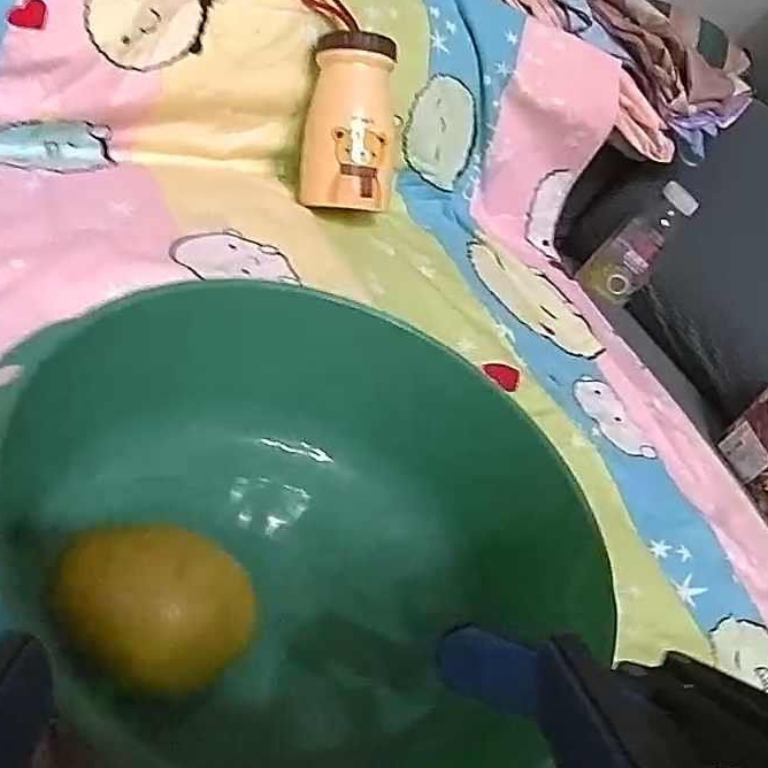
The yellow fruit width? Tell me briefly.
6.2 cm
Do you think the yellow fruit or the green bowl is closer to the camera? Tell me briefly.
I'd say the yellow fruit.
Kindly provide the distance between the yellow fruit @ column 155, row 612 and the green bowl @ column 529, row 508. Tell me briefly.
Somewhere around 15.4 cm.
